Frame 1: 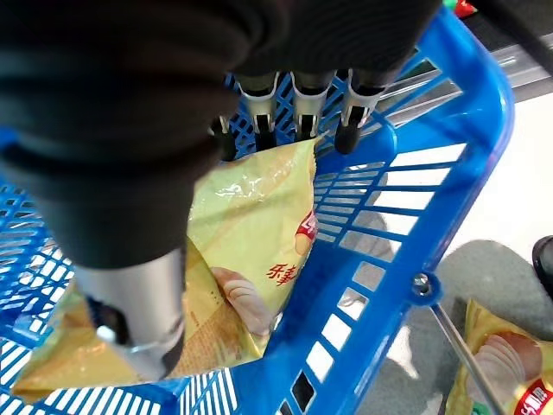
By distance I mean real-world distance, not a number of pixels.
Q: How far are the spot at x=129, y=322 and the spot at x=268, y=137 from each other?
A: 13.6 cm
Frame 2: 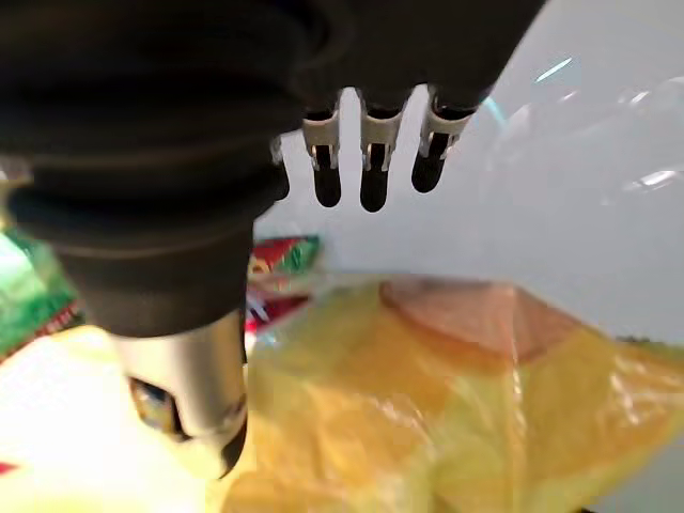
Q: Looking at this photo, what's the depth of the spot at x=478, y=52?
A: 6.5 cm
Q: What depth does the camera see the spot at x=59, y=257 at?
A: 5.7 cm
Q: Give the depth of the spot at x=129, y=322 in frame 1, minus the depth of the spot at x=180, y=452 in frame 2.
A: -2.8 cm
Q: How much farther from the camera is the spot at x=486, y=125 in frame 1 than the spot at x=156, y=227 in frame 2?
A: 8.5 cm
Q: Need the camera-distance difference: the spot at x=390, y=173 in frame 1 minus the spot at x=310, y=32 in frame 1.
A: 15.2 cm
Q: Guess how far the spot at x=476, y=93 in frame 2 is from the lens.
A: 8.5 cm
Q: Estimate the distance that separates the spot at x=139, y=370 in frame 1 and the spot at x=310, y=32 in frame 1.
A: 9.6 cm
